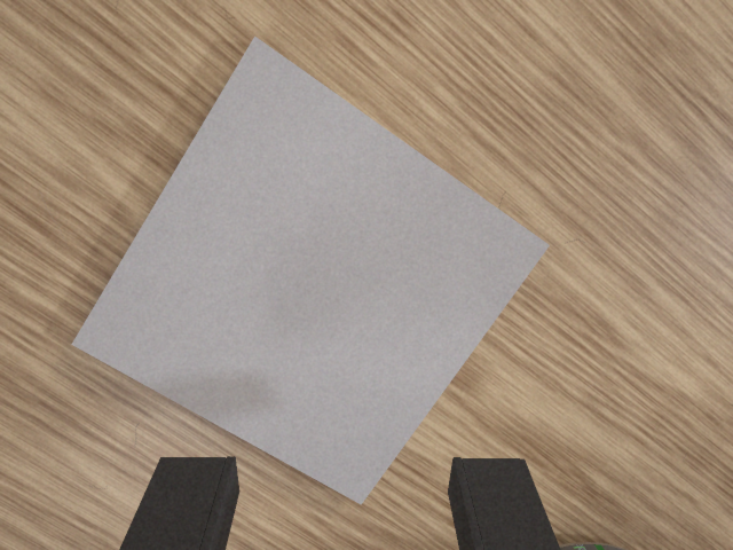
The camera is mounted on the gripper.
Query: what depth is the tile at (307, 279) at
(in cm) Leave out the unit.
Result: 12.9
Query: what depth is the spot at (291, 298) at
(in cm) Leave out the unit.
Result: 12.9
Query: what depth is the spot at (343, 62) at
(in cm) Leave out the unit.
Result: 12.6
Query: what depth is the spot at (360, 409) at
(in cm) Leave out the unit.
Result: 13.7
Query: what depth is the spot at (38, 240) at
(in cm) Leave out the unit.
Result: 13.0
